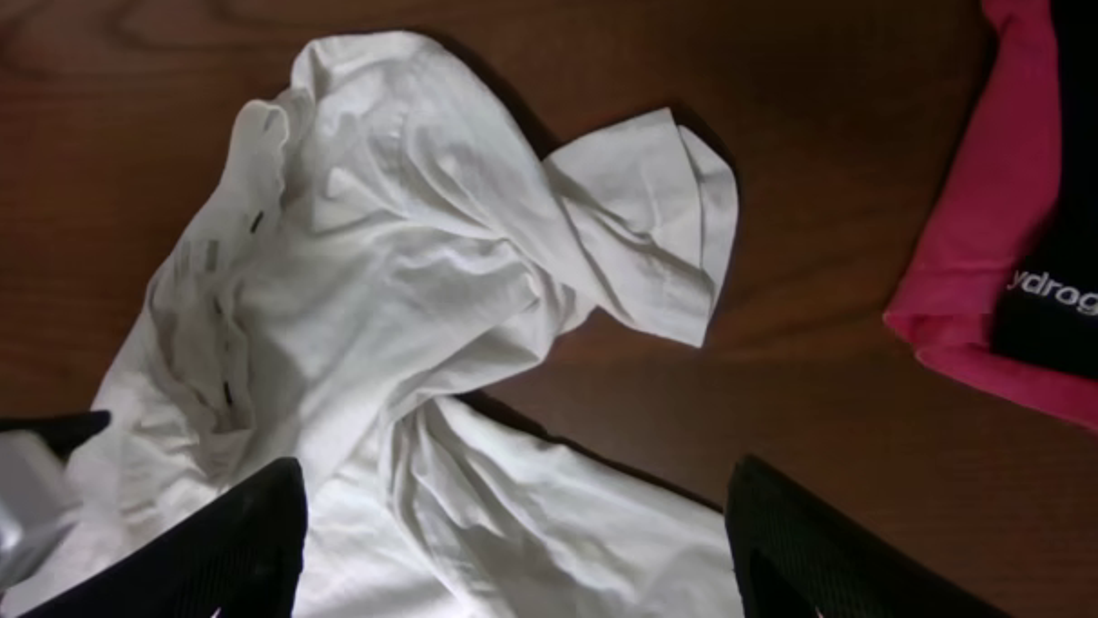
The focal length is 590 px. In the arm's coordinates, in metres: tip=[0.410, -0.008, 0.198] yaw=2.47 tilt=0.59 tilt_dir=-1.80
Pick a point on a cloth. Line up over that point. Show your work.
Cloth: at (395, 254)
Going straight down, the gripper lands at: (628, 400)
Offset right in the picture ≈ -0.128 m
Offset up in the picture ≈ 0.078 m
Picture right, in the arm's axes = (cos(yaw), sin(yaw)) = (cos(2.47), sin(2.47)) = (-0.783, 0.622)
Picture up, in the arm's axes = (-sin(yaw), cos(yaw)) = (-0.622, -0.783)
Move = offset right · picture right + offset up · picture up = -0.128 · (-0.783, 0.622) + 0.078 · (-0.622, -0.783) = (0.052, -0.141) m
Target = tip + move = (0.410, -0.008) + (0.052, -0.141) = (0.462, -0.149) m
Distance to move = √(0.052² + (-0.141)²) = 0.150 m
Lined up already (within 0.02 m)? 0.150 ≥ 0.02, so no
